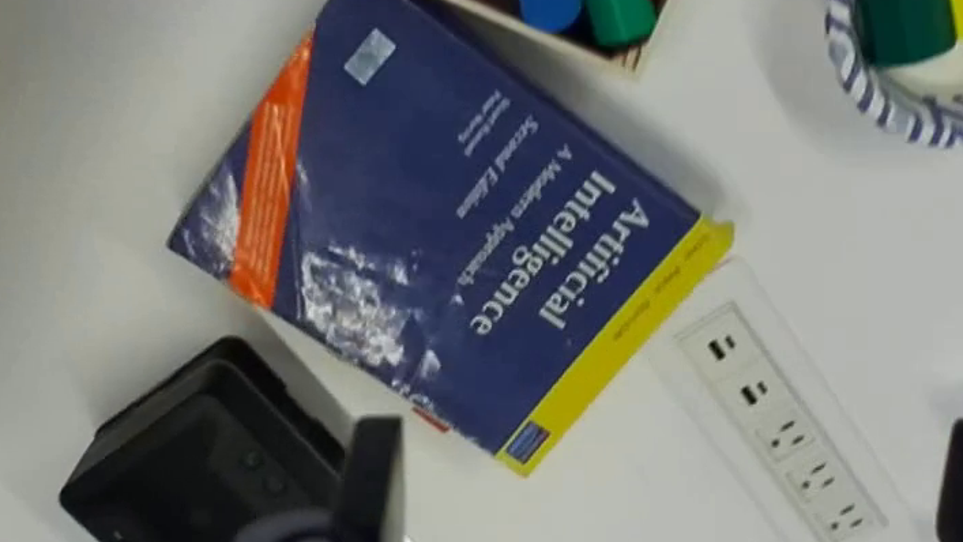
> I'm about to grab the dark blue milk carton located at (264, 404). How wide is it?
The camera can't see the dark blue milk carton from here.
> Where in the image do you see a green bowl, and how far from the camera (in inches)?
I can't spot any green bowl.
